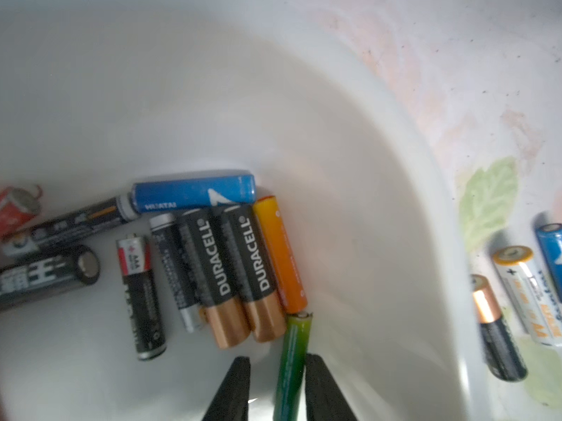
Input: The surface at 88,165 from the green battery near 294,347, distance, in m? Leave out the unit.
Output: 0.10
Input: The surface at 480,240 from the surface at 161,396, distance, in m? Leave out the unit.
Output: 0.15
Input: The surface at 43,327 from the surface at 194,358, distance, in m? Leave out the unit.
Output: 0.05
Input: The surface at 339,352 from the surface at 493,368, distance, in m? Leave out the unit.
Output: 0.08
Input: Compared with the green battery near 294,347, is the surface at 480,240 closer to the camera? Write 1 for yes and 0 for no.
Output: 0
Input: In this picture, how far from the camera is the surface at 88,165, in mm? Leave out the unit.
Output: 84
